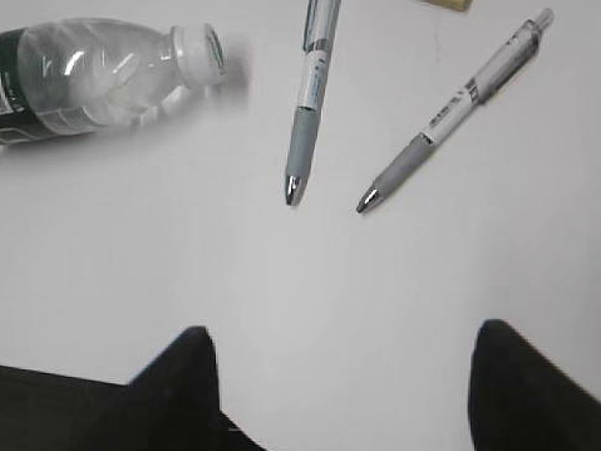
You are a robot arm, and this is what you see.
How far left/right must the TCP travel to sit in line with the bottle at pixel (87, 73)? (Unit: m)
0.128 m to the left
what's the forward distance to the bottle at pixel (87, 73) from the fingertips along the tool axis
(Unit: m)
about 0.231 m
